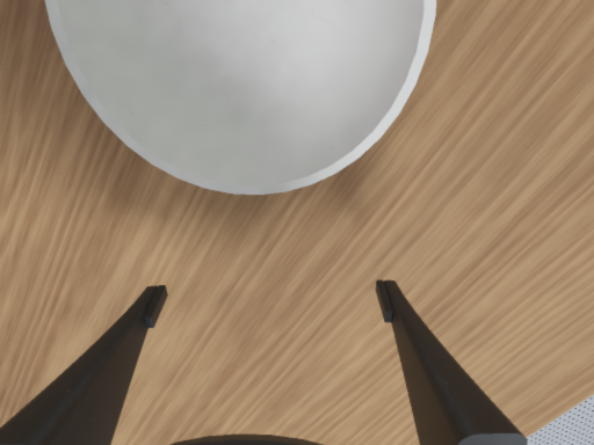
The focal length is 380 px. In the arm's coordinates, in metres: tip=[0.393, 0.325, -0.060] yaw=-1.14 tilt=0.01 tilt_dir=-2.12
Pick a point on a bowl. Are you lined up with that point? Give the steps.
Bowl: at (245, 81)
Spot straight below the gripper: (274, 234)
Error right in the picture ≈ -0.005 m
Error up in the picture ≈ 0.063 m
Picture right, in the arm's axes = (cos(yaw), sin(yaw)) = (cos(-1.14), sin(-1.14)) = (0.418, -0.909)
Picture up, in the arm's axes = (-sin(yaw), cos(yaw)) = (0.909, 0.418)
Move = error right · picture right + error up · picture up = -0.005 · (0.418, -0.909) + 0.063 · (0.909, 0.418) = (0.055, 0.031) m
Goal = tip + move = (0.393, 0.325) + (0.055, 0.031) = (0.448, 0.356) m
Distance to move = √(0.055² + 0.031²) = 0.063 m
Lined up (within 0.02 m)? 0.063 ≥ 0.02, so no
